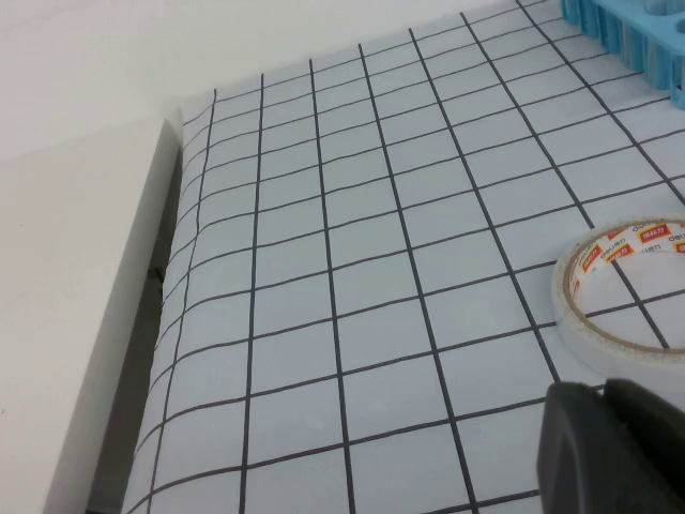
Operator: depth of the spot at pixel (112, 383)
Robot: Approx. 0.409 metres.
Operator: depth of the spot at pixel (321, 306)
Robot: Approx. 0.359 metres.
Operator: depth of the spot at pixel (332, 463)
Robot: Approx. 0.283 metres.
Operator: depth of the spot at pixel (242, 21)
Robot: Approx. 0.606 metres.
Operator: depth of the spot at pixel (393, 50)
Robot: Approx. 0.593 metres.
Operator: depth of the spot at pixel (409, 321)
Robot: Approx. 0.332 metres.
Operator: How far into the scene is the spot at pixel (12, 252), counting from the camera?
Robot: Approx. 0.527 metres.
